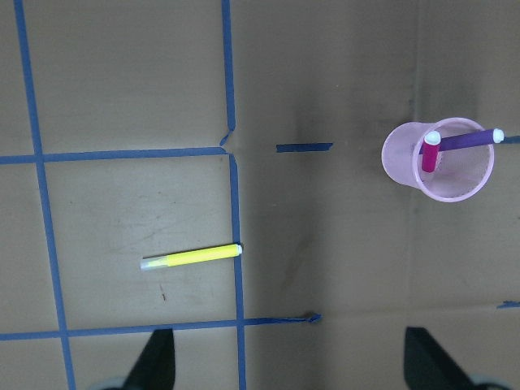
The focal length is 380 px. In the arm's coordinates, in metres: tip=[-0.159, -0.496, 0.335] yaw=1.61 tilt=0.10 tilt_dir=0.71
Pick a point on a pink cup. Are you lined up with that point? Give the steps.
Pink cup: at (443, 166)
Going straight down, the gripper lands at: (255, 194)
Error right in the image ~ 0.243 m
Error up in the image ~ 0.032 m
Image right, in the arm's axes = (cos(yaw), sin(yaw)) = (cos(1.61), sin(1.61)) = (-0.039, 0.999)
Image up, in the arm's axes = (-sin(yaw), cos(yaw)) = (-0.999, -0.039)
Move = error right * image right + error up * image up = 0.243 * (-0.039, 0.999) + 0.032 * (-0.999, -0.039) = (-0.041, 0.242) m
New position = tip + move = (-0.159, -0.496) + (-0.041, 0.242) = (-0.200, -0.254) m
Length of the move = sqrt((-0.041)**2 + 0.242**2) = 0.245 m
Lined up (within 0.02 m)? 0.245 >= 0.02, so no
